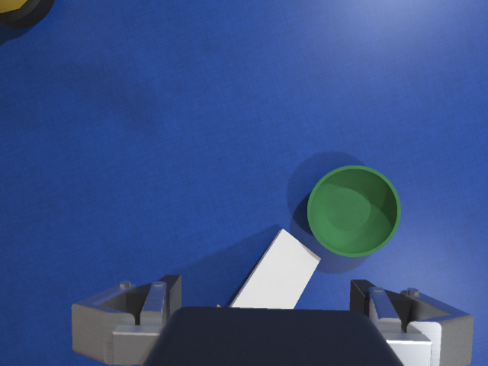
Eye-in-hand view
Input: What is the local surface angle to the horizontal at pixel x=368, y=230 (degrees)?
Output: 35 deg
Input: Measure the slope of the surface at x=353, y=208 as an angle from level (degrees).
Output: 0 deg
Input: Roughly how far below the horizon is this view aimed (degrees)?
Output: 86 deg
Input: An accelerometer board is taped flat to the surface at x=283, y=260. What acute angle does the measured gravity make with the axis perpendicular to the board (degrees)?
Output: 31 deg
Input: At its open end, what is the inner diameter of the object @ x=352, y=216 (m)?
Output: 0.083 m
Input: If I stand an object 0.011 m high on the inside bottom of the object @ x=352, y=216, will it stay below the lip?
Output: yes
